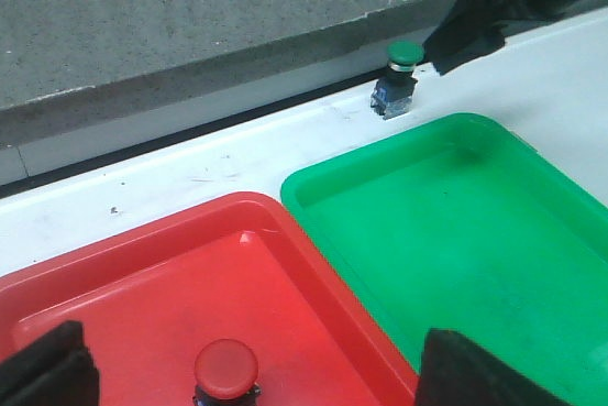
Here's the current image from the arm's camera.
Starting at the green button at (407, 54) and applying the offset to the red button at (225, 365) twice, on which side of the red button at (225, 365) do you land, left or right? Answer in JSON. Answer: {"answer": "left"}
Would the horizontal pixel coordinate of the centre be larger than that of the green button at (407, 54)? Answer in JSON. Answer: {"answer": "no"}
